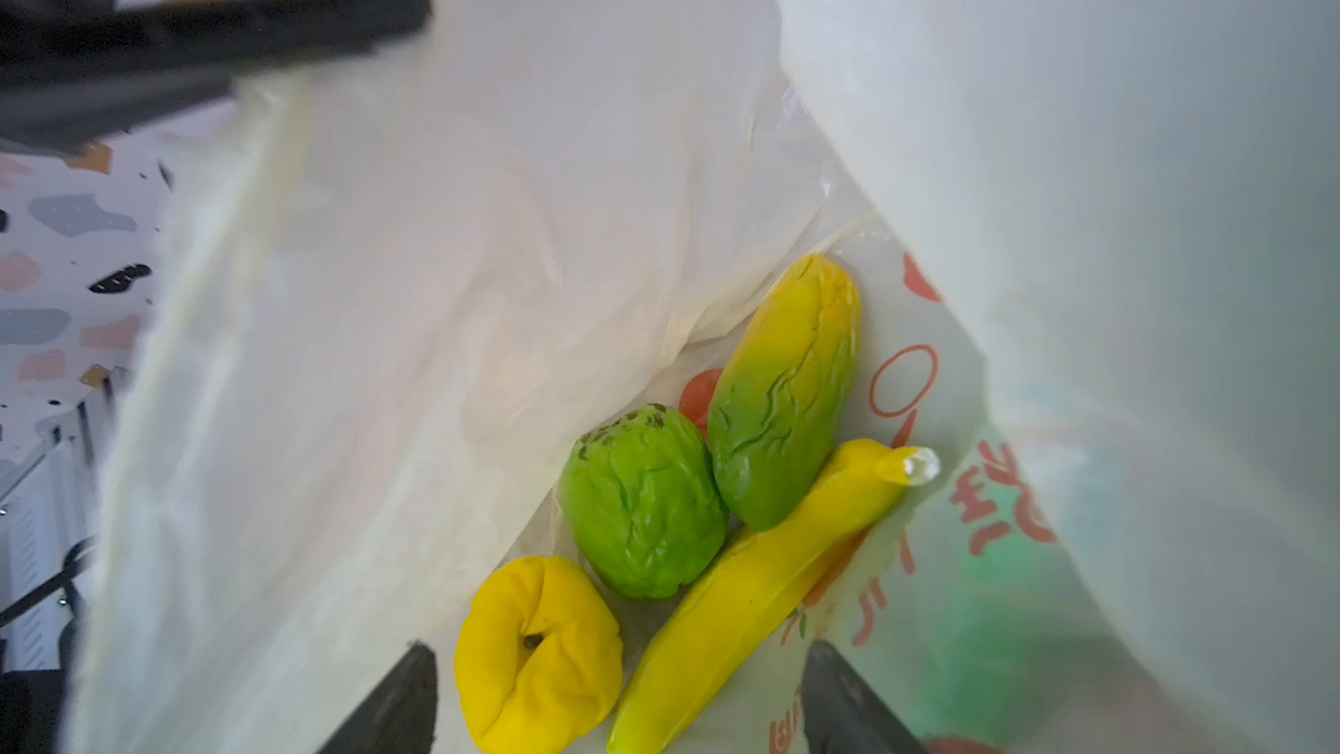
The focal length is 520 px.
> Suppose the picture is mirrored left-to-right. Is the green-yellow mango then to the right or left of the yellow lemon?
Left
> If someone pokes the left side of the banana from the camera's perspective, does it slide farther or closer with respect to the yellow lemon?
Farther
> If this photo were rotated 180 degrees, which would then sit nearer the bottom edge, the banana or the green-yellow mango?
The green-yellow mango
